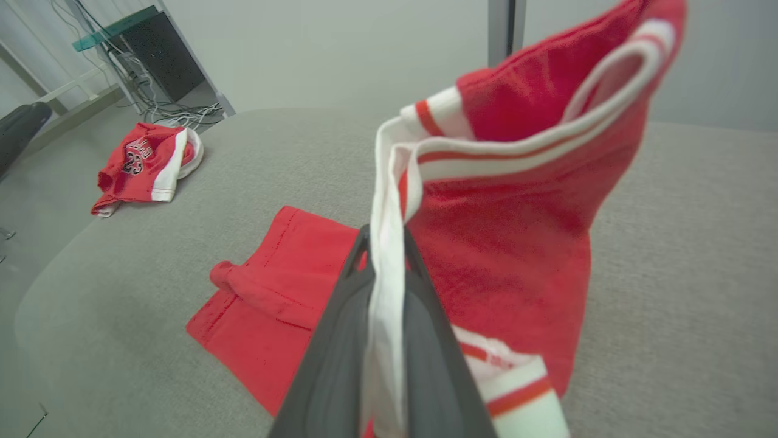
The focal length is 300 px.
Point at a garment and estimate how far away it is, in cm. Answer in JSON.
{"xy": [158, 154], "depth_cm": 41.5}
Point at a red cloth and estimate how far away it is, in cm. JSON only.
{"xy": [274, 298], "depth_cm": 22.9}
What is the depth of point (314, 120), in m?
0.44
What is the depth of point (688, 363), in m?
0.15
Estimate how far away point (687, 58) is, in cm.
45.1
